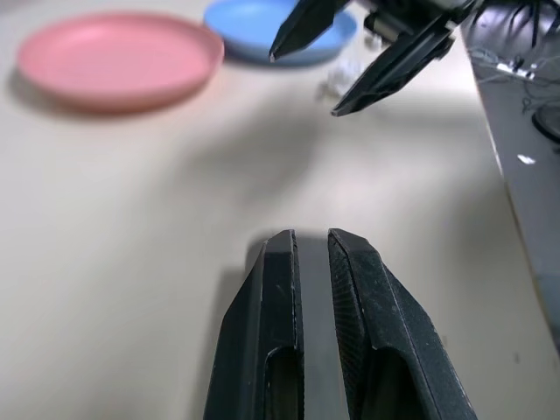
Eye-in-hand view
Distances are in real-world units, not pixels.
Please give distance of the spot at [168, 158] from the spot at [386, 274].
23.2 cm
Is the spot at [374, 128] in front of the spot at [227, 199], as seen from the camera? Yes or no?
No
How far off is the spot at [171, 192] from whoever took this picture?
24.4 cm
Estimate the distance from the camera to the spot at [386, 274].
7.3 cm
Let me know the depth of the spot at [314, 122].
31.5 cm
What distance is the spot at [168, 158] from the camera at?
26.9 cm
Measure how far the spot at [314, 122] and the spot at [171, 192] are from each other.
14.7 cm
